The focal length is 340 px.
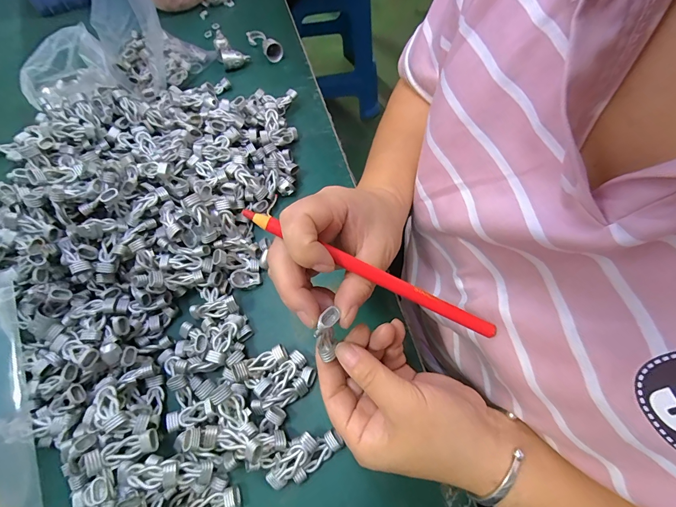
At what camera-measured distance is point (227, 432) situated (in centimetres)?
25.2

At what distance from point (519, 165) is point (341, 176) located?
0.687 ft

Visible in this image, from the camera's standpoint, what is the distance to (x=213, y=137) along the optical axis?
1.204 ft

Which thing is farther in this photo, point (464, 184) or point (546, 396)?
point (464, 184)

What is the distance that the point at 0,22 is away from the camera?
0.532 m

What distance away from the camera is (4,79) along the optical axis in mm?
492

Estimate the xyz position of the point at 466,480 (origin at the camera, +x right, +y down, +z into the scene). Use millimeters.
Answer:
(72, 128, 191)

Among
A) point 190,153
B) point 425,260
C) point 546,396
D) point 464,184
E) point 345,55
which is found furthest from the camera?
point 345,55

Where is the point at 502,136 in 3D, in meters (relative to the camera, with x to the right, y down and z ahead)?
(0.101, -0.072, 0.208)

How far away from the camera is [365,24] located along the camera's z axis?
1089 mm

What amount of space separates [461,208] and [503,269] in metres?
0.050

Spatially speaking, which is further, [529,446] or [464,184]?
[464,184]

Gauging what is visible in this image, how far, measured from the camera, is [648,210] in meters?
0.138

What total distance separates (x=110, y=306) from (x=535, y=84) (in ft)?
1.153

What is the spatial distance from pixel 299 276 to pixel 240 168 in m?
0.191

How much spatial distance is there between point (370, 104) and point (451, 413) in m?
1.339

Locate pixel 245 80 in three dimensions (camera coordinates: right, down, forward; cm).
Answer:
(-12.7, -23.7, 46.6)

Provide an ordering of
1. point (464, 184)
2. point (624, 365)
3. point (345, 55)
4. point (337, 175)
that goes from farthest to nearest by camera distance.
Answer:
point (345, 55) > point (337, 175) > point (464, 184) > point (624, 365)

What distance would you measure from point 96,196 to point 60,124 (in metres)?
0.111

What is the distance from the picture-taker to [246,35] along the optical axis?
1.606 ft

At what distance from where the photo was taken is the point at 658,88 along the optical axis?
13.7cm

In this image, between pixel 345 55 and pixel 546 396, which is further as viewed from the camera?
pixel 345 55

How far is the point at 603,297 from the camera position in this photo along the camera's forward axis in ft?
0.552
